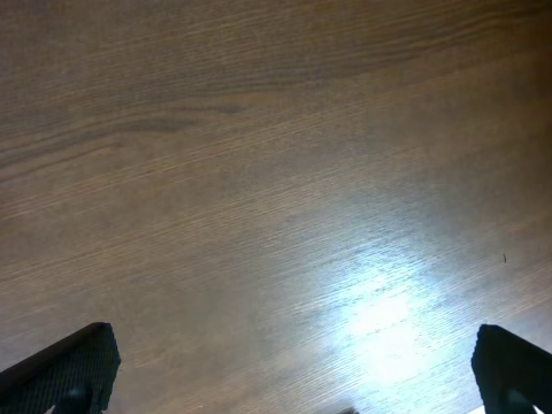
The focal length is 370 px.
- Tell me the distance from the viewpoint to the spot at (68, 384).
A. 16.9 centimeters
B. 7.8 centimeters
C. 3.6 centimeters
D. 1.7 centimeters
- B
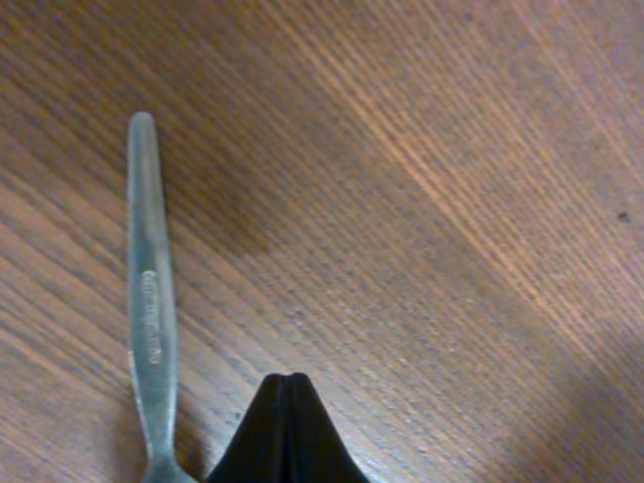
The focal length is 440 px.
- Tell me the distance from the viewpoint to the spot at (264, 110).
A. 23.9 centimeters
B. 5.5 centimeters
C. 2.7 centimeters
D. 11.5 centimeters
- D
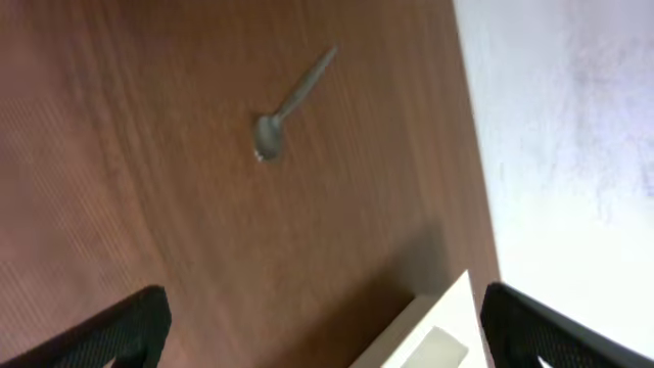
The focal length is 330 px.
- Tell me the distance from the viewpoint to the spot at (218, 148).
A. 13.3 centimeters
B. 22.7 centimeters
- B
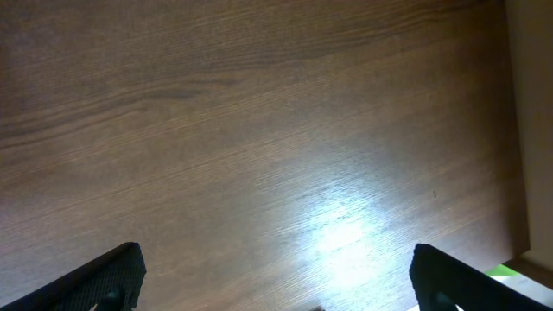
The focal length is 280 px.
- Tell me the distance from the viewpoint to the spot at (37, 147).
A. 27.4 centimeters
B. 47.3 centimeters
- A
